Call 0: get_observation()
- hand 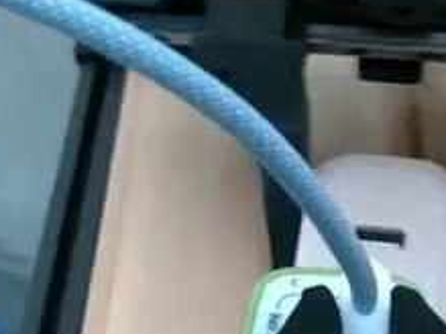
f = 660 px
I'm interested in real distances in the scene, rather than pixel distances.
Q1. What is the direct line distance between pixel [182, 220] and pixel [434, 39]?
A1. Approximately 10.1 centimetres

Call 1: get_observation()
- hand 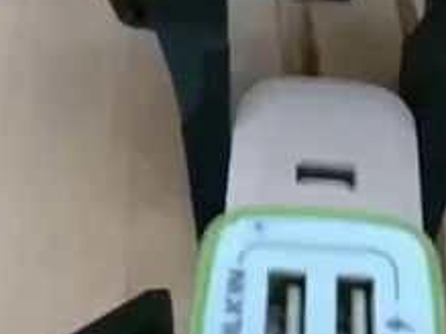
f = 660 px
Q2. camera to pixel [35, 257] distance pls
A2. Approximately 17.7 centimetres

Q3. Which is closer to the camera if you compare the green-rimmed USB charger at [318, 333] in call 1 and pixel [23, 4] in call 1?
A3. The green-rimmed USB charger at [318, 333] in call 1

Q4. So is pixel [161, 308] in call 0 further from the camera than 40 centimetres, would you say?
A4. No

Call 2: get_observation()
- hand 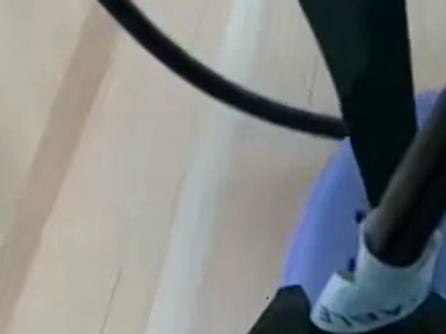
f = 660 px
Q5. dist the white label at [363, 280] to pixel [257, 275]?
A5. Approximately 8.6 centimetres

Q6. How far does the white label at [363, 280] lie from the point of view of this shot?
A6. Approximately 8.0 centimetres

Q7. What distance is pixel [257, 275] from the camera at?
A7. Approximately 16.4 centimetres

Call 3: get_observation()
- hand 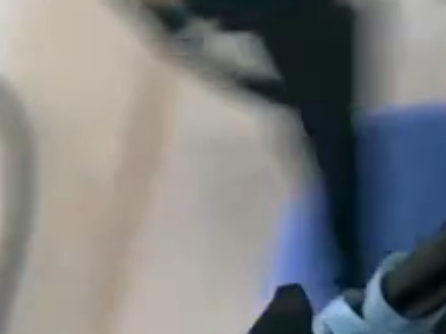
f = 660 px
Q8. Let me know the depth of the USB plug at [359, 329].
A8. Approximately 7.8 centimetres

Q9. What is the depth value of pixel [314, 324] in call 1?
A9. Approximately 7.8 centimetres

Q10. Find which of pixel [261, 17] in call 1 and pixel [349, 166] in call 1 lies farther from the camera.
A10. Pixel [261, 17] in call 1

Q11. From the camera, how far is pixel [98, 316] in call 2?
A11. Approximately 16.8 centimetres

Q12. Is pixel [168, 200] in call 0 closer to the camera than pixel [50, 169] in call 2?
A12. No

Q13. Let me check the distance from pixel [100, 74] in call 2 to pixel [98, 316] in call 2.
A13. Approximately 7.6 centimetres

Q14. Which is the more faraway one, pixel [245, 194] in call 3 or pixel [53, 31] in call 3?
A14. Pixel [53, 31] in call 3

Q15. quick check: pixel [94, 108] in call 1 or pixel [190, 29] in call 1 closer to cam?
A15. Pixel [190, 29] in call 1

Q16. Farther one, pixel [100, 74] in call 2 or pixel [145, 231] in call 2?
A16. Pixel [100, 74] in call 2

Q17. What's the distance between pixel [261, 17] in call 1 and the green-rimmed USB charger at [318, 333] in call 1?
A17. Approximately 15.3 centimetres

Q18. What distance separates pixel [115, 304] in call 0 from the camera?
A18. Approximately 21.3 centimetres

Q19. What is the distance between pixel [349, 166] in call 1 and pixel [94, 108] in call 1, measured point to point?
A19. Approximately 8.7 centimetres

